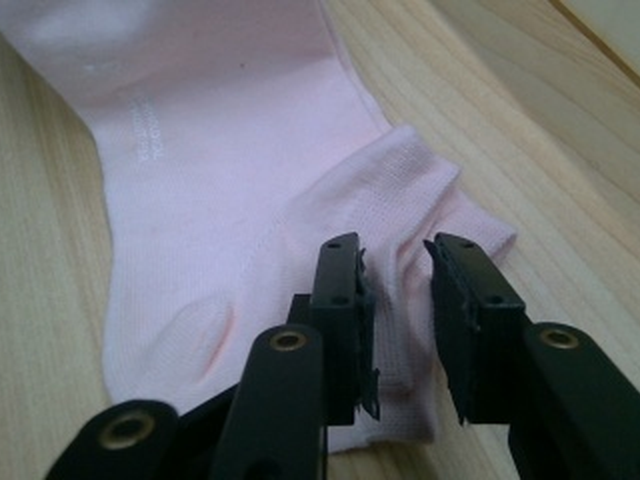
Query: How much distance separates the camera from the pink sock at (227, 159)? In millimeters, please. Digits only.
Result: 124
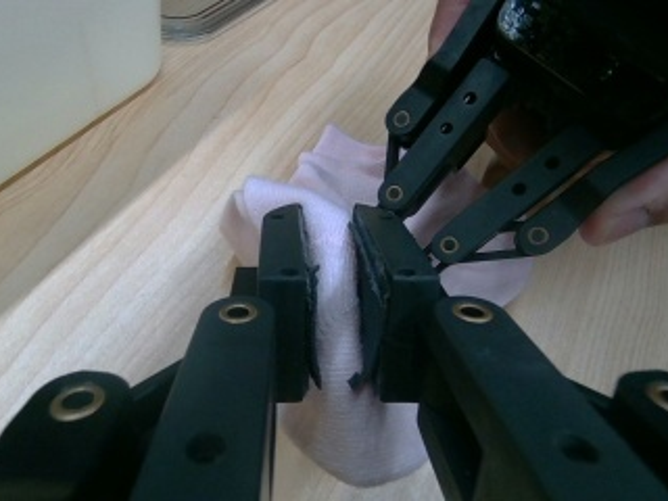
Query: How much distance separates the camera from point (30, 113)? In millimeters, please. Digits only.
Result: 153
